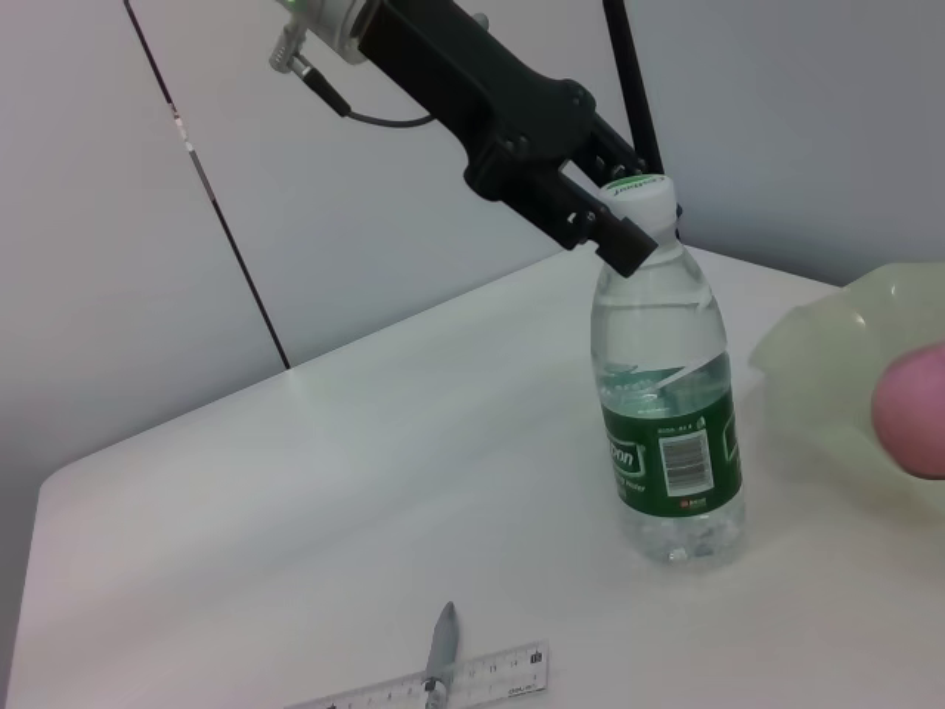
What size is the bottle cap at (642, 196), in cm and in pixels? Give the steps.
Actual span ~ 2.9 cm
Opposite edges: (617, 181), (676, 217)
Apparent span = sqrt((676 - 617)**2 + (217 - 181)**2) = 69 px
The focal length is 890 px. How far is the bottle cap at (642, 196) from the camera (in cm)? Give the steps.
Distance = focal length * actual span / apparent span = 890 * 2.9 / 69 = 37.4 cm
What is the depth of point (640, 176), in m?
0.385
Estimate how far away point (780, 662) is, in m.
0.359
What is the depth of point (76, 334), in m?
0.759
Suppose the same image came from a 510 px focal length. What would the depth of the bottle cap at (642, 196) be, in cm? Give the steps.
Distance = focal length * actual span / apparent span = 510 * 2.9 / 69 = 21.4 cm
